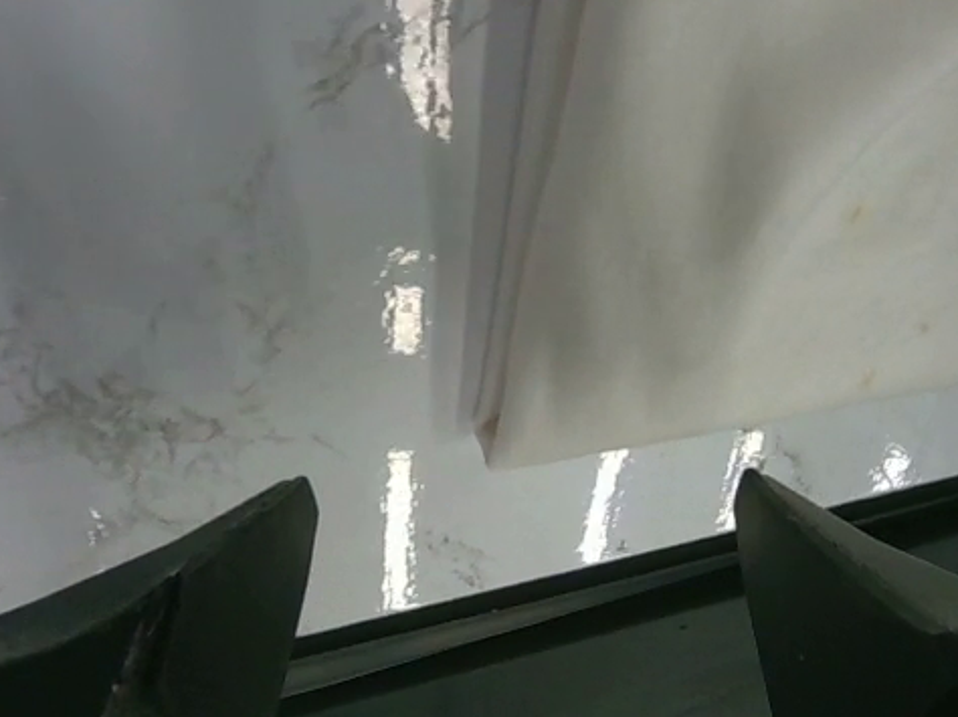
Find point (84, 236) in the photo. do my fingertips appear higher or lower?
In the photo, the fingertips appear lower than point (84, 236).

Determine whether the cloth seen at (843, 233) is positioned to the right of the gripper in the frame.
Yes.

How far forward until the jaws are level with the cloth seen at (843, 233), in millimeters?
Something like 67 millimeters.

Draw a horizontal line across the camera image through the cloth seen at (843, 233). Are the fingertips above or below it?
In the camera image, the fingertips are below the cloth seen at (843, 233).

